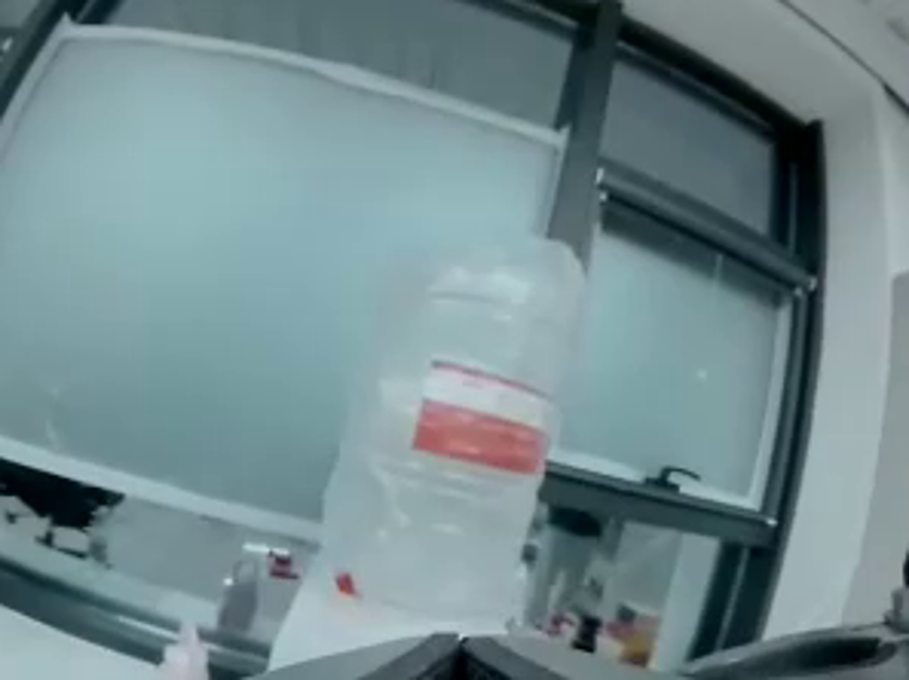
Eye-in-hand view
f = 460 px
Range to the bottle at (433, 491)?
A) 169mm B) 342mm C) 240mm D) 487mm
D) 487mm
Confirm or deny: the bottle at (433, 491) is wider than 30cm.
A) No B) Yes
A) No
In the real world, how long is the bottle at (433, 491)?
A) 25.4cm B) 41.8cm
B) 41.8cm
